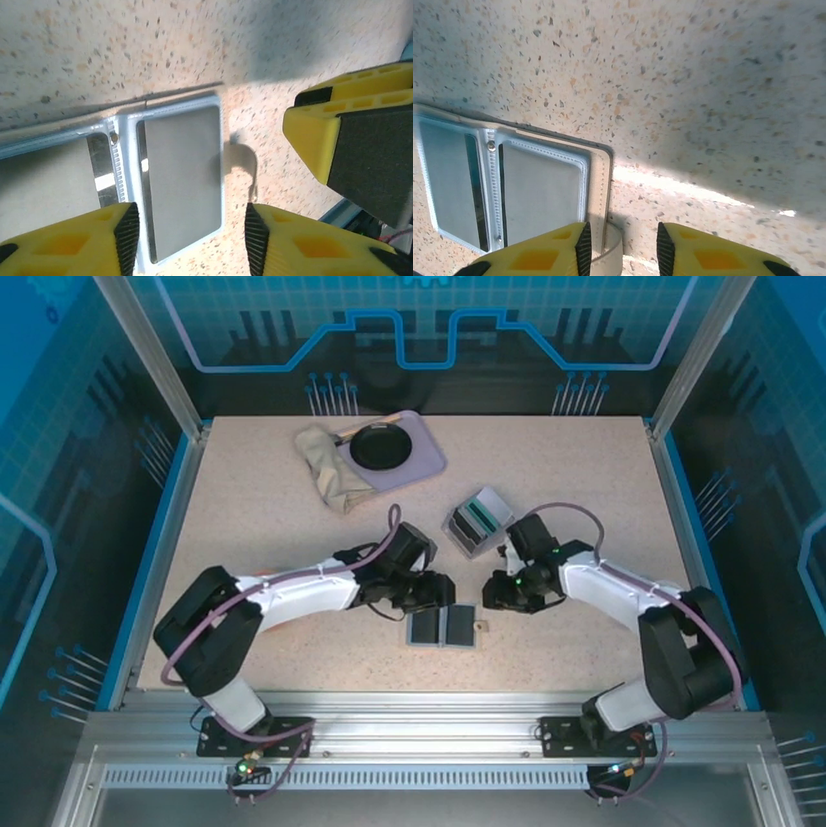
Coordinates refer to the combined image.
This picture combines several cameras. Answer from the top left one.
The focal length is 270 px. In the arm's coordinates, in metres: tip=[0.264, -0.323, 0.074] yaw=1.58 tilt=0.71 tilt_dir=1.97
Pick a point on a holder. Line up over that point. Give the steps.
Holder: pixel (181, 174)
Where the gripper would land: (123, 165)
Error right in the picture ~ 0.036 m
Error up in the picture ~ -0.014 m
Picture right, in the arm's axes = (cos(yaw), sin(yaw)) = (cos(1.58), sin(1.58)) = (-0.009, 1.000)
Picture up, in the arm's axes = (-sin(yaw), cos(yaw)) = (-1.000, -0.009)
Move = error right * picture right + error up * picture up = 0.036 * (-0.009, 1.000) + (-0.014) * (-1.000, -0.009) = (0.014, 0.036) m
New position = tip + move = (0.264, -0.323) + (0.014, 0.036) = (0.278, -0.287) m
Distance to move = sqrt(0.014**2 + 0.036**2) = 0.039 m
Already lined up (within 0.02 m)? 0.039 >= 0.02, so no
